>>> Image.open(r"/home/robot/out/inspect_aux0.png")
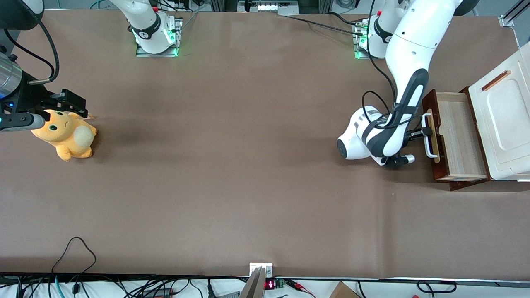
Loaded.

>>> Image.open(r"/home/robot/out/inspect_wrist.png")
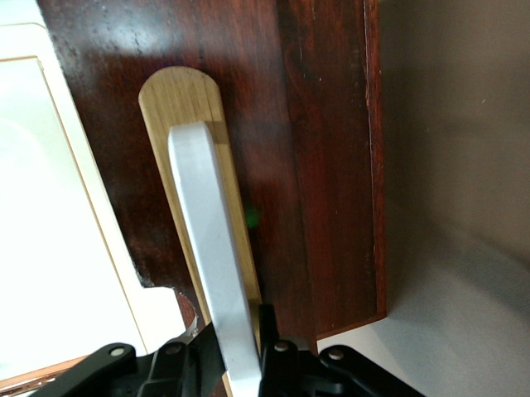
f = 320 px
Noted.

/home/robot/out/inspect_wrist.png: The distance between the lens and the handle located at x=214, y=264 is 5 inches.
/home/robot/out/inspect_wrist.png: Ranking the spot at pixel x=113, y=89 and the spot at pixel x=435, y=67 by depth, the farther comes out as the spot at pixel x=435, y=67.
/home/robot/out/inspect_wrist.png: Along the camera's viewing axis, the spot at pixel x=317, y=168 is 11 inches out.
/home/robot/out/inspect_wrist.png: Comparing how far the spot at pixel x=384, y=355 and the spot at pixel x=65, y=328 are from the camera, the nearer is the spot at pixel x=65, y=328.
